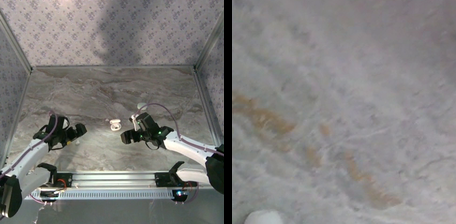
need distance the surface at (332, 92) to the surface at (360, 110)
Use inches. 0.5 inches
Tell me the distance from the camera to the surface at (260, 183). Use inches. 5.4 inches
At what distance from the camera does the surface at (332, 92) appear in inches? 5.6 inches
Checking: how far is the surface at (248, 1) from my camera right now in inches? 4.9 inches
